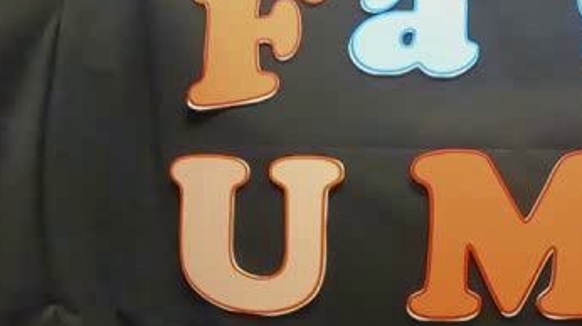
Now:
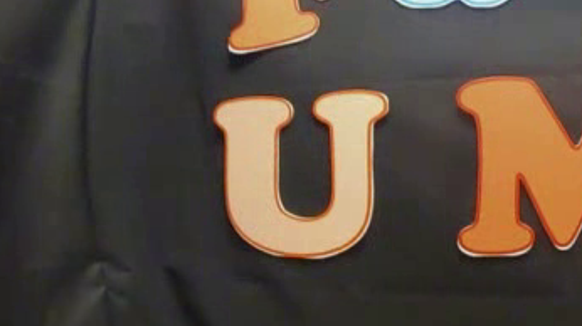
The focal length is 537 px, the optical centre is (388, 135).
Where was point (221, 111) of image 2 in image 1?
[178, 167]
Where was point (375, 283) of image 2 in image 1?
out of view
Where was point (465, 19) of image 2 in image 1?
[423, 87]
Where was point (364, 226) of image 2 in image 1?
[315, 287]
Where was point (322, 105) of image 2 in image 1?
[278, 168]
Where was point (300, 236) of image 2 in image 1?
[252, 293]
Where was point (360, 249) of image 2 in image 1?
[311, 309]
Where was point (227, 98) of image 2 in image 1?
[185, 154]
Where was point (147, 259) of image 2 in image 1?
[100, 305]
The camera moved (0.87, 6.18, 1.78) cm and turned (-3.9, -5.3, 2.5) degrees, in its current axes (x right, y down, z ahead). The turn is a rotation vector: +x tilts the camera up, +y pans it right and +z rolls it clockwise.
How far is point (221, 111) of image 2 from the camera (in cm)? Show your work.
In image 1: (178, 167)
Lens distortion: too large to triangulate
Depth by eye ~ 94.4 cm
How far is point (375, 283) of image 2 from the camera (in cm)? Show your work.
In image 1: out of view, so can't triangulate
Depth by eye ~ 84.5 cm
